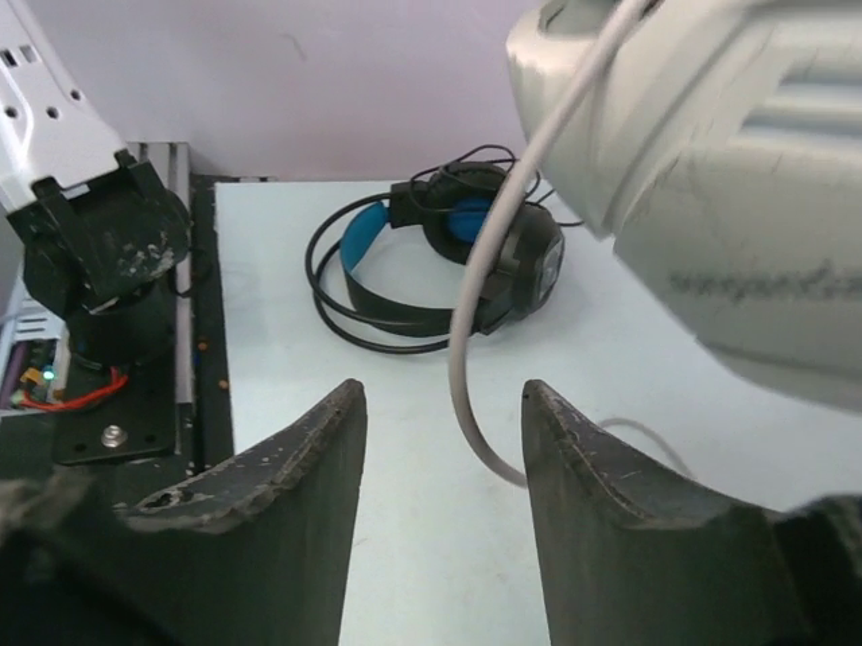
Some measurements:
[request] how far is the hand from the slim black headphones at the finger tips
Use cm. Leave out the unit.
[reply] 39.7
